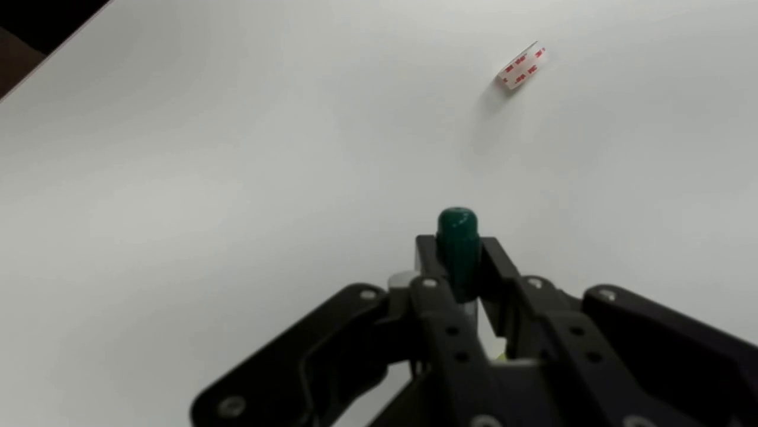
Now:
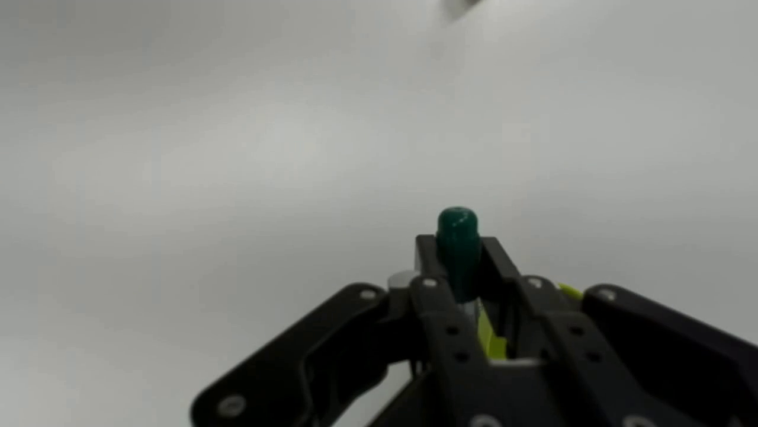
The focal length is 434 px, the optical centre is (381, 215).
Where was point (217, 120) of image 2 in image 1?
[291, 233]
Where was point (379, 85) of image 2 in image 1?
[428, 185]
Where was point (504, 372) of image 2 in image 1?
on the gripper
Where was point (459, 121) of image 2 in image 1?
[499, 209]
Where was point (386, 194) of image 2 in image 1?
hidden
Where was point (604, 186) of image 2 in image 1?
[627, 253]
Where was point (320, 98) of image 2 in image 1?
[377, 203]
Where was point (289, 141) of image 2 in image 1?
[353, 245]
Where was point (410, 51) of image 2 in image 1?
[453, 149]
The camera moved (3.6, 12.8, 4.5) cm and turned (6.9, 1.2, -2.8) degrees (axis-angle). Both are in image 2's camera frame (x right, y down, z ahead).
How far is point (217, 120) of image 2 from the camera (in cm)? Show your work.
Same point in image 1: (291, 233)
Lens distortion: small
With the camera's turn undone = (291, 233) rotated by (-6.9, -1.2, 2.8) degrees = (278, 281)
Parallax in y = 281 - 120 = 161 px
Pixels from centre = 281 - 215 = 66 px
Depth = (focal length × move down - pixels from centre × move ahead) / parallax = (434 × 12.8 - 66 × 4.5) / 161 = (5555.2 - 297) / 161 = 5258.2 / 161 = 32.7 cm
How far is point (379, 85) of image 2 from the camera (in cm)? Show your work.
Same point in image 1: (428, 185)
Lens distortion: small
With the camera's turn undone = (428, 185) rotated by (-6.9, -1.2, 2.8) degrees = (419, 239)
Parallax in y = 239 - 85 = 154 px
Pixels from centre = 239 - 215 = 24 px
Depth = (focal length × move down - pixels from centre × move ahead) / parallax = (434 × 12.8 - 24 × 4.5) / 154 = (5555.2 - 108) / 154 = 5447.2 / 154 = 35.4 cm
